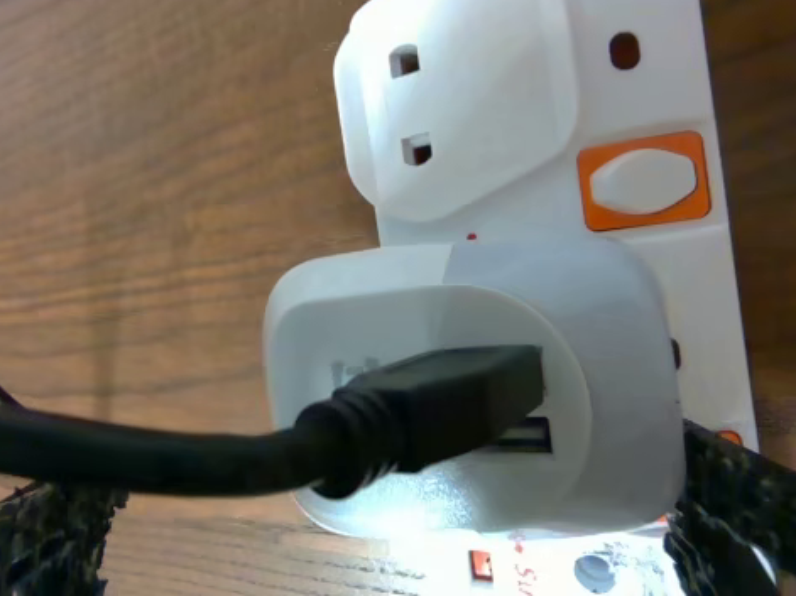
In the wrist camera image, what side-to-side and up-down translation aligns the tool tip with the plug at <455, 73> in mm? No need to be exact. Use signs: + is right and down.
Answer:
19, -65
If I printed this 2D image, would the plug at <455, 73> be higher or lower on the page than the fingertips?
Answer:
higher
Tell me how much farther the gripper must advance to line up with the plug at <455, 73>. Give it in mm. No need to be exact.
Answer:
42
